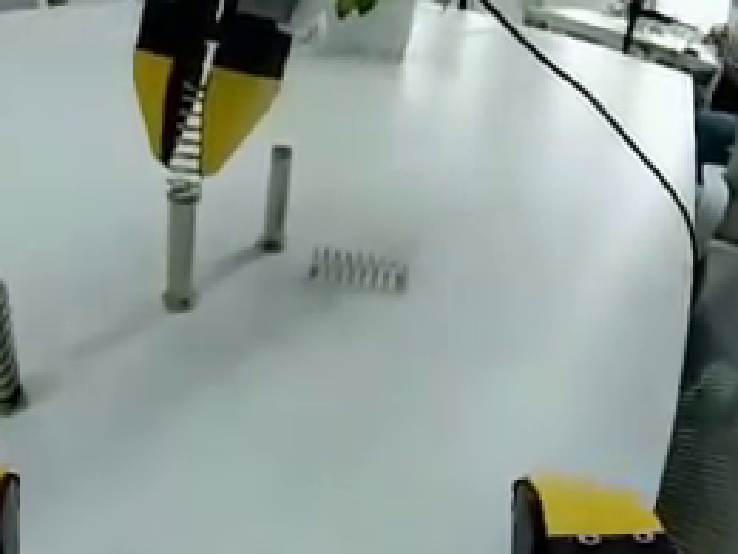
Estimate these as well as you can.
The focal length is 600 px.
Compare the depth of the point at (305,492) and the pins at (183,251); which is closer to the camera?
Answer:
point at (305,492)
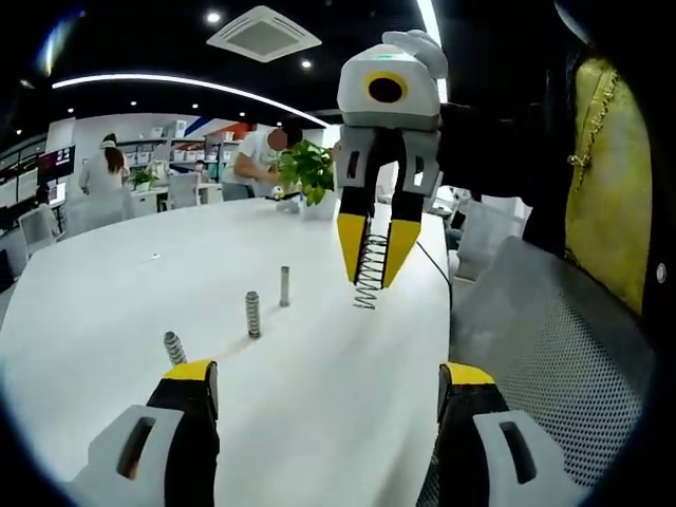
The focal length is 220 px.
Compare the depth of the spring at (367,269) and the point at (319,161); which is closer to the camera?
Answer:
spring at (367,269)
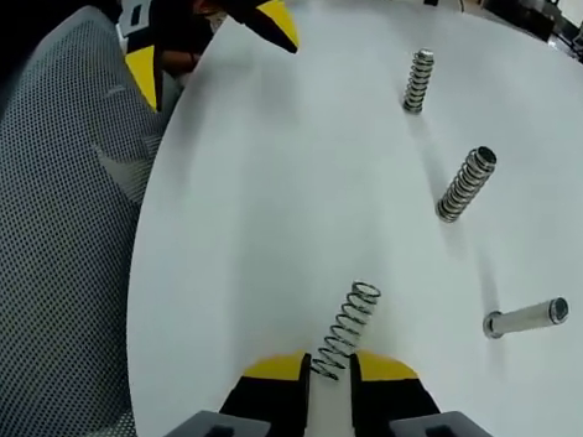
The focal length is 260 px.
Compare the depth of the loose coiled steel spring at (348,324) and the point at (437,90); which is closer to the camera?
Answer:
loose coiled steel spring at (348,324)
